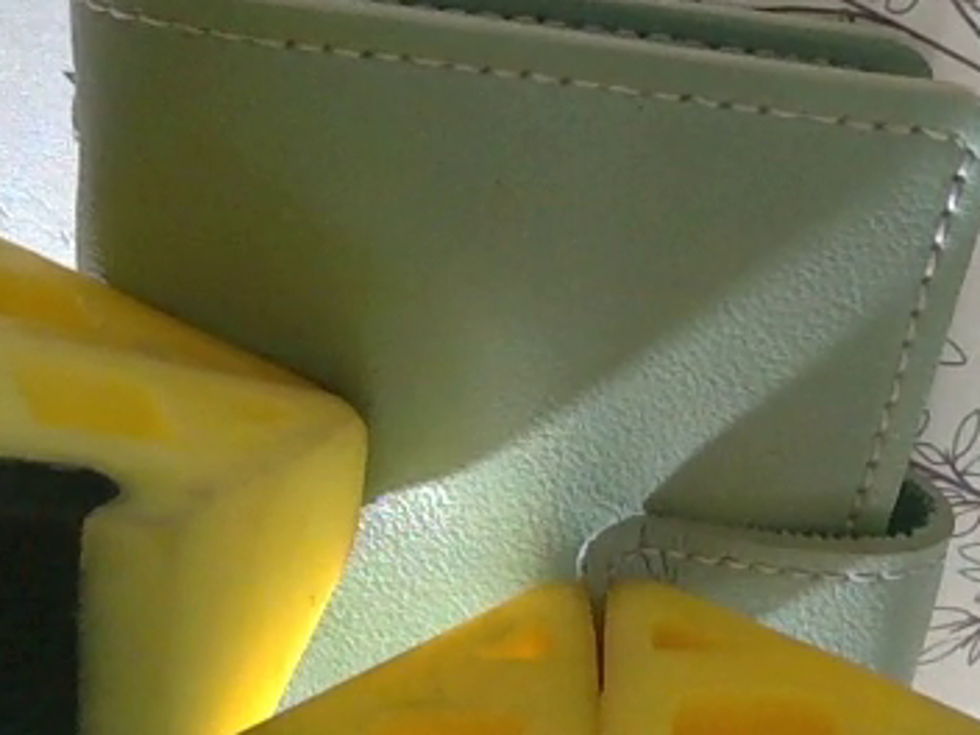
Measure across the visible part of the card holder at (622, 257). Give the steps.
Physical span ≈ 6.5 cm
Opposite edges: (154, 304), (922, 402)
Apparent span = √((922 - 154)² + (402 - 304)²) = 774 px
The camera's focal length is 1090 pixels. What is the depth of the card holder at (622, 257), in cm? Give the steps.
Distance = focal length · physical span / apparent span = 1090 · 6.5 / 774 = 9.2 cm
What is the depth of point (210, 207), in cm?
8.8
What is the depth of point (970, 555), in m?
0.11
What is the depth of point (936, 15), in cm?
9.5
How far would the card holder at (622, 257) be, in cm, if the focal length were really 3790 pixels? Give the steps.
Distance = focal length · physical span / apparent span = 3790 · 6.5 / 774 = 31.8 cm
